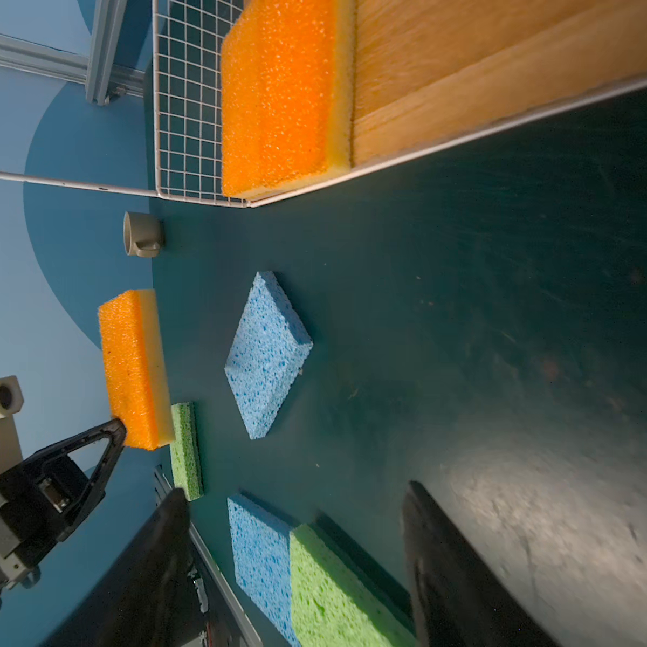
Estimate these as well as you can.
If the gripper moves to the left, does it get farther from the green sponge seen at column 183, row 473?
No

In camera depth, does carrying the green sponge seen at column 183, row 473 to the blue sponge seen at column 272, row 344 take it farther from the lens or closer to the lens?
Closer

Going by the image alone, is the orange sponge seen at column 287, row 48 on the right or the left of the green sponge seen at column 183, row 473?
Right

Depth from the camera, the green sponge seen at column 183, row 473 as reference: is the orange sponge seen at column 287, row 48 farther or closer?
Closer

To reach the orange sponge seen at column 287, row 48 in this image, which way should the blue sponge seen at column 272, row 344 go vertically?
Up

